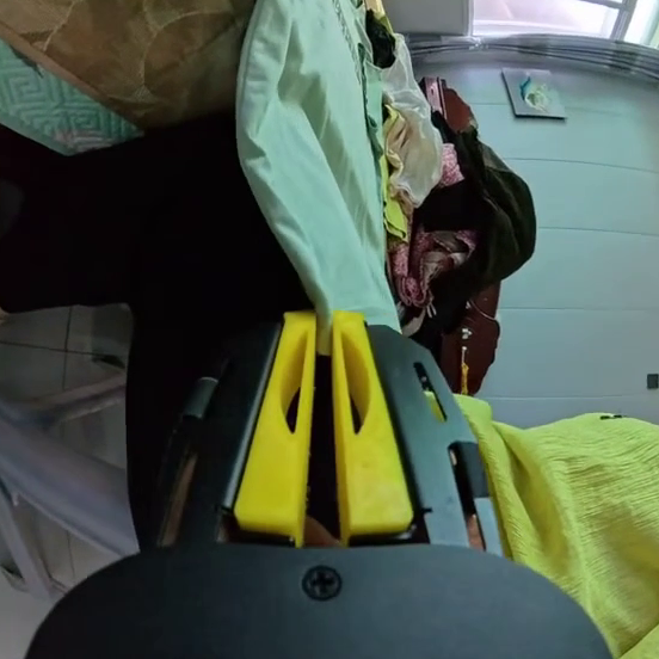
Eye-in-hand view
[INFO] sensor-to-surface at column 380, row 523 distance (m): 0.062
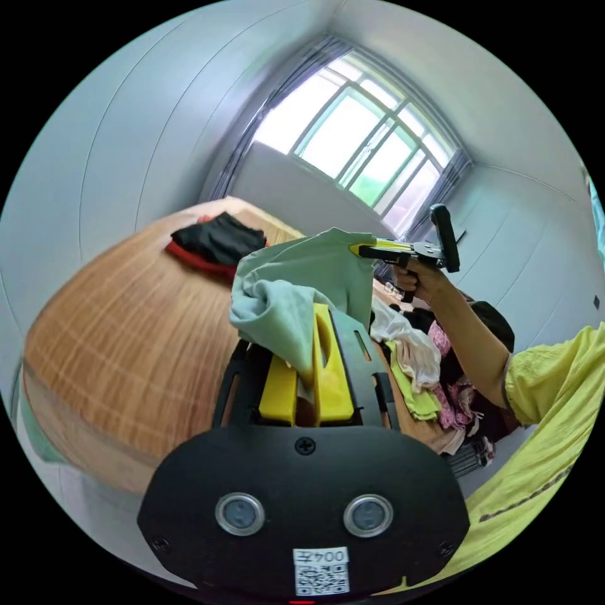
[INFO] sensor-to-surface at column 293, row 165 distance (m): 1.528
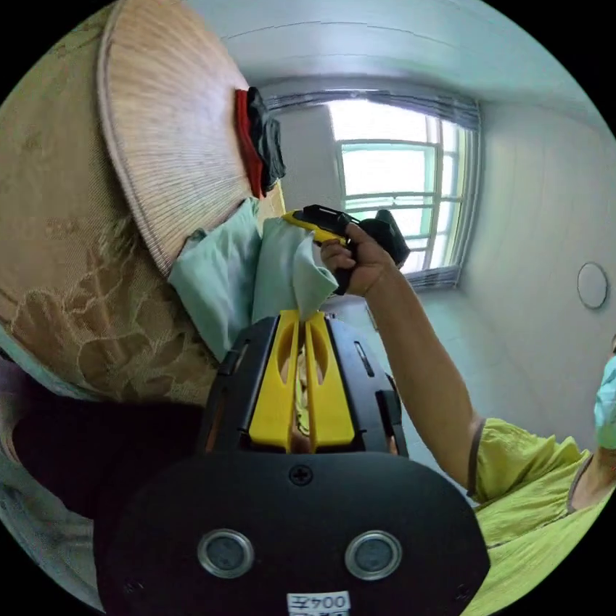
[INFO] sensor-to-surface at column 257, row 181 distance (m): 0.465
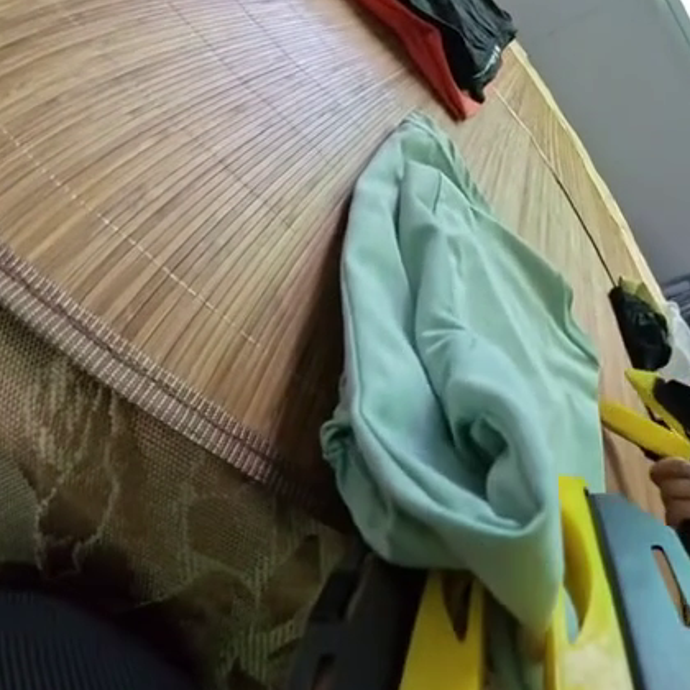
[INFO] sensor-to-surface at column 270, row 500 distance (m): 0.146
